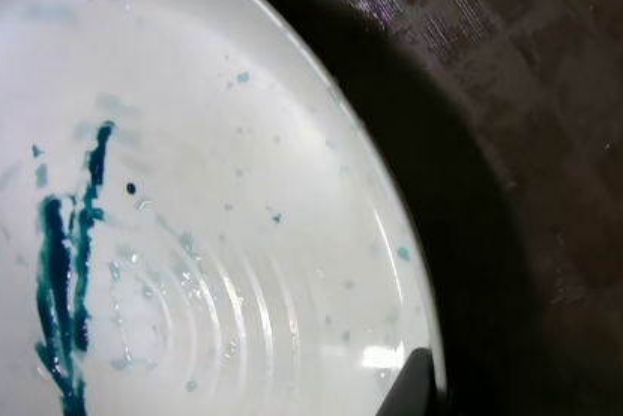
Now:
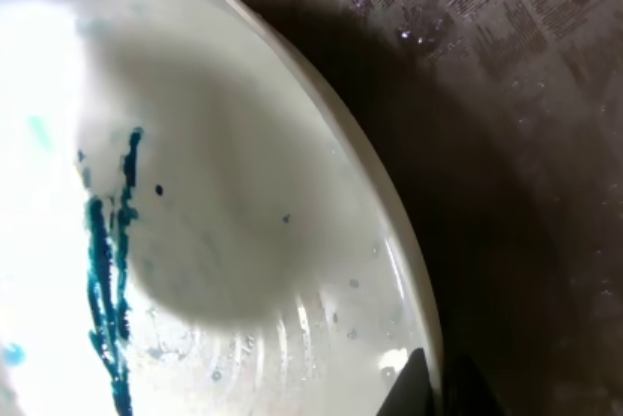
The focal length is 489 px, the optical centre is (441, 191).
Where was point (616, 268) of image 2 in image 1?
[576, 251]
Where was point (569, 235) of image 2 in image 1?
[528, 221]
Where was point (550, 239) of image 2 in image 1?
[509, 227]
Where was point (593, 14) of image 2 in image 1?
out of view
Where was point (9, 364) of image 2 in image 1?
out of view
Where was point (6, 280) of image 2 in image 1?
out of view
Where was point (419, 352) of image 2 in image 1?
on the gripper
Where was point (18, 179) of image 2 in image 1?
out of view
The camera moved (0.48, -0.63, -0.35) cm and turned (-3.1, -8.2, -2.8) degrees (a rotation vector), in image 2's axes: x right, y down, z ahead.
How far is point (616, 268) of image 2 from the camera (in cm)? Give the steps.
In image 1: (576, 251)
Lens distortion: small
With the camera's turn undone = (576, 251) rotated by (3.1, 8.2, 2.8) degrees = (651, 235)
Shift in x = 651 - 616 = 35 px
Pixels from centre = 651 - 441 = 210 px
Depth = (focal length · move right - pixels from centre · move ahead) / shift = (489 · 0.48 - 210 · (-0.35)) / 35 = (234.72 - (-73.5)) / 35 = 308.22 / 35 = 8.8 cm
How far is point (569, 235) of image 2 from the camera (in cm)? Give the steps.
In image 1: (528, 221)
Lens distortion: small
With the camera's turn undone = (528, 221) rotated by (3.1, 8.2, 2.8) degrees = (601, 201)
Shift in y = 201 - 235 = -34 px
Pixels from centre = 201 - 191 = 10 px
Depth = (focal length · move down - pixels from centre · move ahead) / shift = (489 · (-0.63) - 10 · (-0.35)) / (-34) = (-308.07 - (-3.5)) / (-34) = -304.57 / (-34) = 9.0 cm
